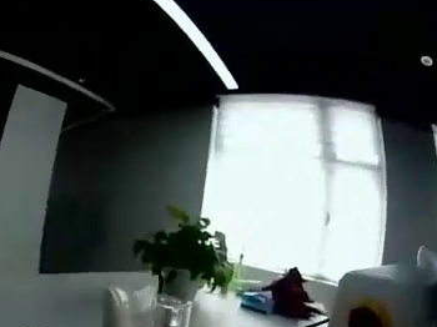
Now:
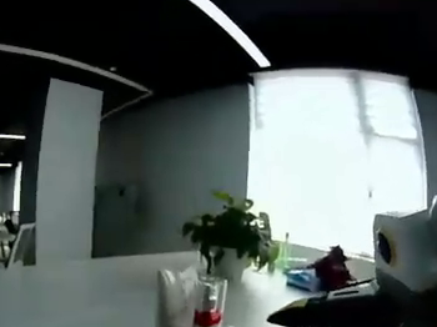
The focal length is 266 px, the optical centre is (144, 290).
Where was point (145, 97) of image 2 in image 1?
[107, 114]
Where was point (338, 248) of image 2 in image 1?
[295, 270]
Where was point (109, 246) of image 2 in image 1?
[58, 261]
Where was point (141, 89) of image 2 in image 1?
[105, 104]
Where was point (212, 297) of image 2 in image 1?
[173, 323]
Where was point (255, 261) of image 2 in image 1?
[208, 282]
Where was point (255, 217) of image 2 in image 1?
[210, 236]
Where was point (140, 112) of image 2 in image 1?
[101, 128]
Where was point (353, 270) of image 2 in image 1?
[312, 292]
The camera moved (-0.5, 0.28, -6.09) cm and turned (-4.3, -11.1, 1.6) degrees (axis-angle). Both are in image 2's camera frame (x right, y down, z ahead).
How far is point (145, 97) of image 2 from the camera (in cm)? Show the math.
Match in image 1: (107, 114)
Lens distortion: too large to triangulate
Estimated depth ≈ 290.7 cm
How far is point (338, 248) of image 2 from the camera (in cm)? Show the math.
Match in image 1: (295, 270)
Lens distortion: too large to triangulate
Estimated depth ≈ 100.2 cm
